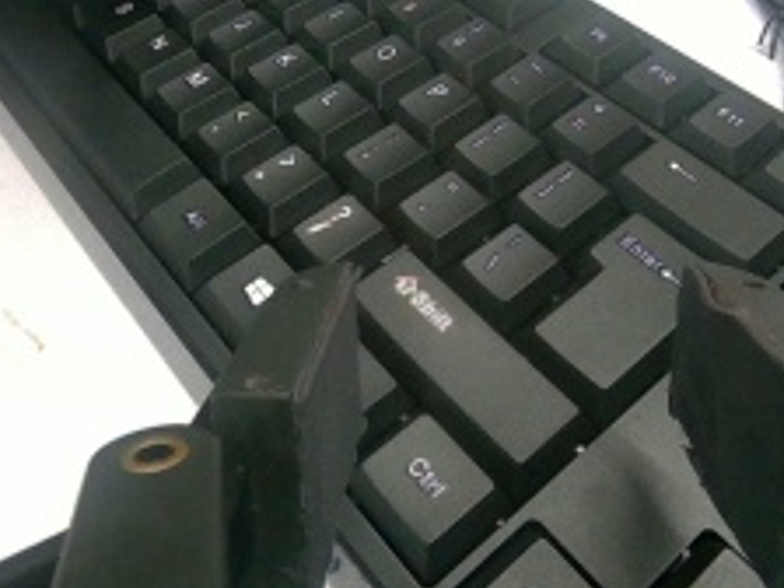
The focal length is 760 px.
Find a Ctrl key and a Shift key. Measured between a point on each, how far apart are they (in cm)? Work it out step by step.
Ctrl key: pixel (421, 491), depth ≈ 11.7 cm
Shift key: pixel (498, 407), depth ≈ 12.5 cm
Offset in the image plane ≈ 1.7 cm
Depth offset = 12.5 - 11.7 = 0.8 cm
Total distance = sqrt(offset in the image plane^2 + depth offset^2) = sqrt(1.7^2 + 0.8^2) = 1.9 cm
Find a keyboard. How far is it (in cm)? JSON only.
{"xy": [341, 92], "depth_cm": 17.0}
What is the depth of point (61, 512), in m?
0.137
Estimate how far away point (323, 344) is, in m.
0.080
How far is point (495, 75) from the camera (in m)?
0.175
